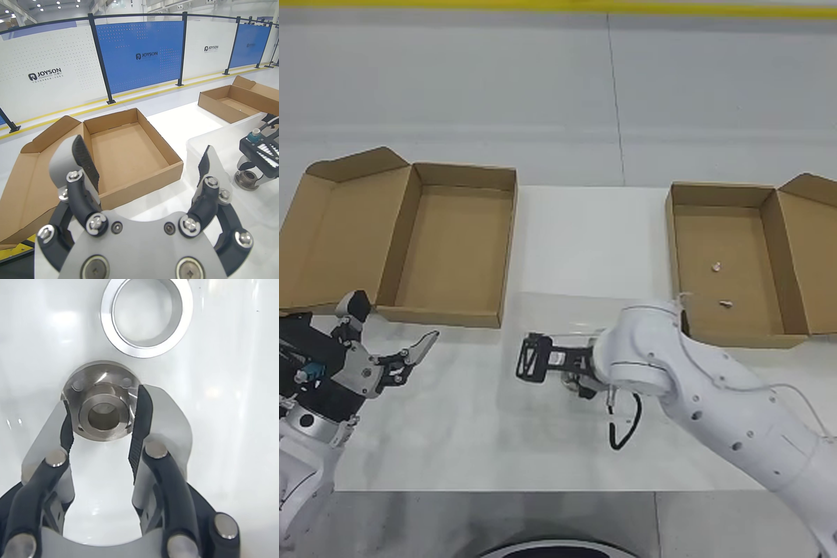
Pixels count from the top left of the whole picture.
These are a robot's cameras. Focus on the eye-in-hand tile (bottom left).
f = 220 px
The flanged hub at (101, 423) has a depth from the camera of 5 inches.
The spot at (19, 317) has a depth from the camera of 5 inches.
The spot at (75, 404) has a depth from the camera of 5 inches.
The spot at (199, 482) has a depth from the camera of 9 inches.
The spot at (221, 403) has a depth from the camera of 7 inches.
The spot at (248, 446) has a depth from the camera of 8 inches.
